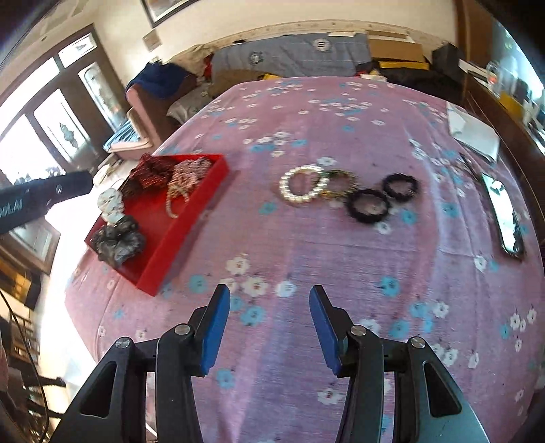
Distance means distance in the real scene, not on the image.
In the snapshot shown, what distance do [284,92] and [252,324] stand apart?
0.59 m

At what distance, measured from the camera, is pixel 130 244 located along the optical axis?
262 millimetres

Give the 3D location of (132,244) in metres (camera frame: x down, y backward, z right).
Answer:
(0.014, -0.265, -0.204)

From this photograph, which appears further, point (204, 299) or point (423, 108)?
point (423, 108)

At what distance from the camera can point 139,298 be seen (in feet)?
0.79

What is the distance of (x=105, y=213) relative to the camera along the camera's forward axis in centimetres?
28.5

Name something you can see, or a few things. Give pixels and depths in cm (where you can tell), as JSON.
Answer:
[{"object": "gold-green bracelet", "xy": [339, 184]}, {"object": "black phone", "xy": [504, 218]}, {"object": "red tray", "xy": [207, 191], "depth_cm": 30.2}, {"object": "white pearl bracelet", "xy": [302, 184]}]

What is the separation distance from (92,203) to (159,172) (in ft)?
9.31

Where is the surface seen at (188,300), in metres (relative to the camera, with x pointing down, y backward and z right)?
(0.078, -0.227, -0.096)

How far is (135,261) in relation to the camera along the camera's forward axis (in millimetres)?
275

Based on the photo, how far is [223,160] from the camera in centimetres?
31.8

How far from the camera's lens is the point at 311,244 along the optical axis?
234 mm

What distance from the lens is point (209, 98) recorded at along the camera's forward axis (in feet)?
4.90

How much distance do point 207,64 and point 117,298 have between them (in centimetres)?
220.9

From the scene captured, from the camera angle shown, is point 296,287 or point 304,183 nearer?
point 296,287

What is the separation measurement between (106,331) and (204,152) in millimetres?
380

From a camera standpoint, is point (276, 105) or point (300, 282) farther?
point (276, 105)

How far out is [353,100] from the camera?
1.340ft
